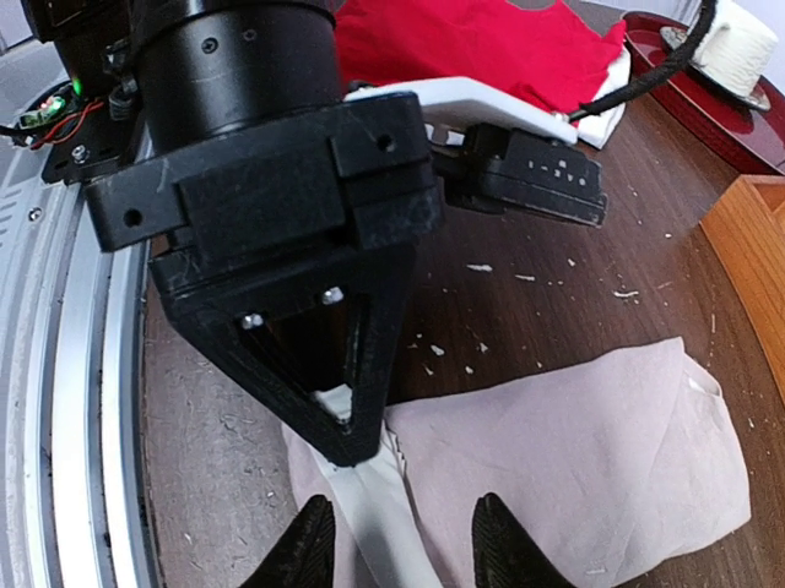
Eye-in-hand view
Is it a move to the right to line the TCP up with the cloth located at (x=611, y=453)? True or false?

true

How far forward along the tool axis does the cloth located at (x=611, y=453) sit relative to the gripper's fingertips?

I'd say 0.047 m.

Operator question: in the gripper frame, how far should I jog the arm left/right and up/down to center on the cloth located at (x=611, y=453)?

Go 0.087 m right and 0.035 m down.

